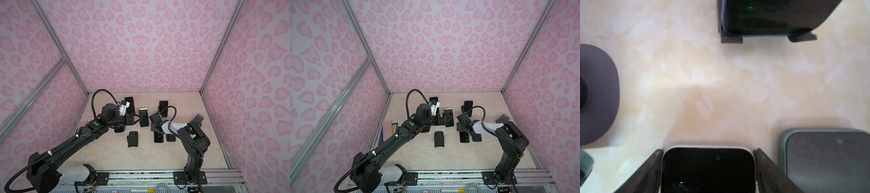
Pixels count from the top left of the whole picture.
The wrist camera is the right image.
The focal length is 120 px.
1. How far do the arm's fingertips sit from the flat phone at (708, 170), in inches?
Close to 0.4 in.
